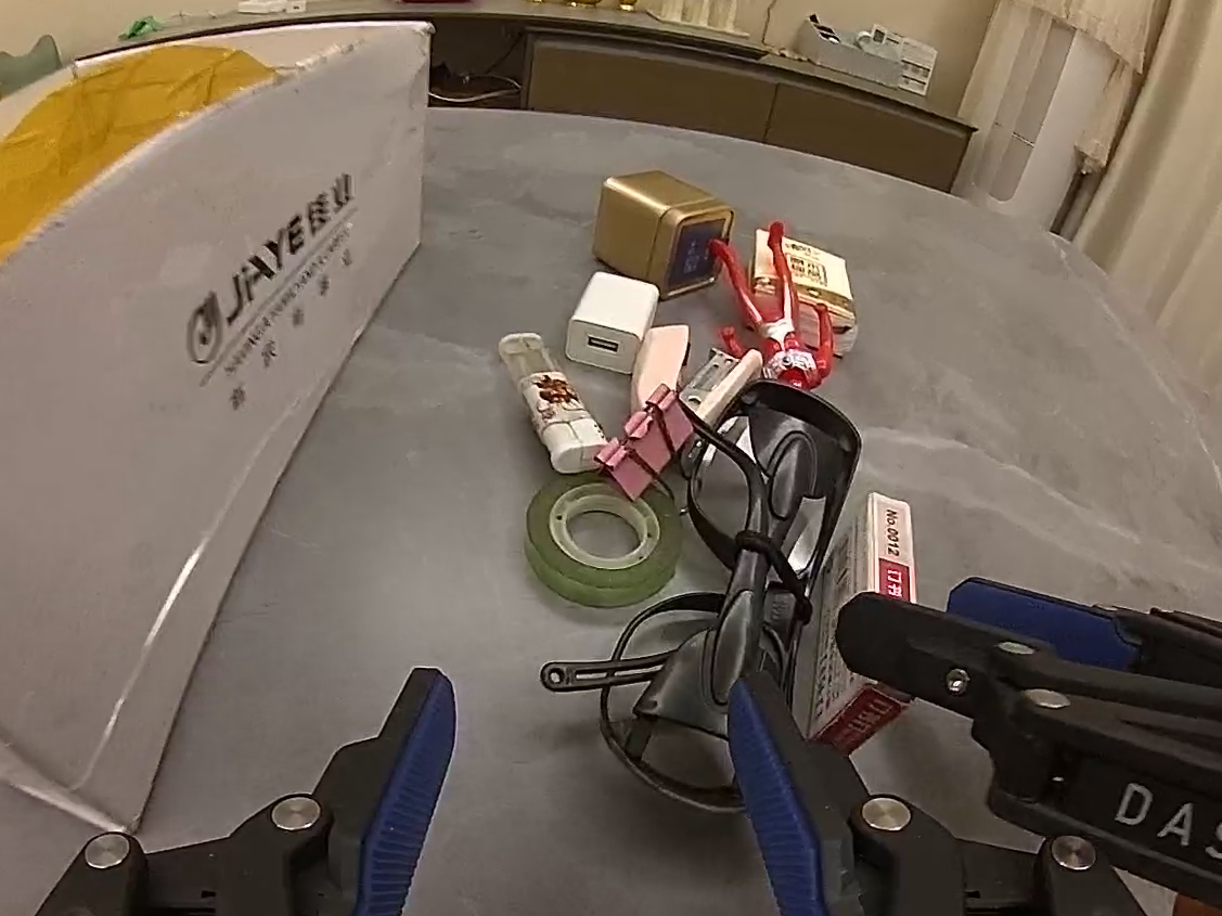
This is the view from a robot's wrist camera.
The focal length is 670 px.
The white charger is approximately 30 mm in width.
Comparing the white box at (875, 553) with the white charger, the object at greater depth is the white charger.
